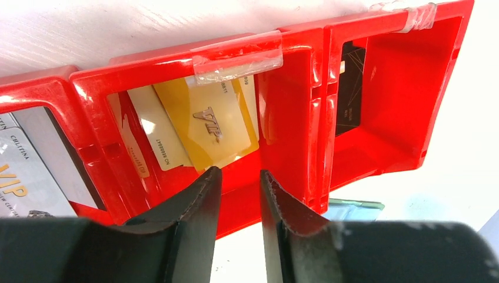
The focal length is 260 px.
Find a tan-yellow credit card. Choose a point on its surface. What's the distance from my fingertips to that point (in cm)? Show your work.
Where the fingertips would meet: pixel (239, 173), depth ≈ 14.9 cm
Tan-yellow credit card: pixel (169, 150), depth ≈ 20.4 cm
Forward = object depth − fingertip depth = 20.4 − 14.9 = 5.5 cm
Right of the fingertips ≈ -5.8 cm
Down from the fingertips ≈ -1.3 cm
Distance = √(forward² + right² + down²) = √(5.5² + (-5.8)² + (-1.3)²) = 8.1 cm
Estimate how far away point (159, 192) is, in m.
0.218
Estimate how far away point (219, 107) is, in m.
0.204
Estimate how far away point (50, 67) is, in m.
0.157
